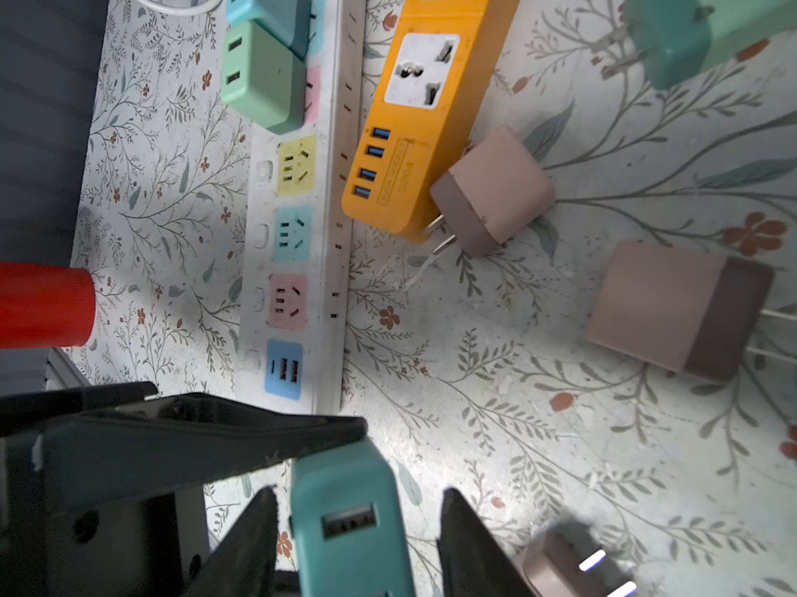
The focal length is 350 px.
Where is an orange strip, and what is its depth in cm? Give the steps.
Pixel: (417, 108)
Edges: (377, 89), (473, 124)
Size in the image = √((473 - 377)² + (124 - 89)²) = 102 px
Real size ≈ 5.6 cm
Distance = focal length × real size / size in the image = 350 × 5.6 / 102 = 19.2 cm
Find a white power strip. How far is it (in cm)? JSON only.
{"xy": [336, 164], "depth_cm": 22.3}
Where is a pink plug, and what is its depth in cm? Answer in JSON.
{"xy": [494, 189], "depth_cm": 16.6}
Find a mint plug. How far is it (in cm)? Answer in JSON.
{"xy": [260, 77], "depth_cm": 20.1}
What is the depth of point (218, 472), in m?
0.092
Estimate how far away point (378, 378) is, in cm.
23.0
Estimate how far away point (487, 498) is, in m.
0.189
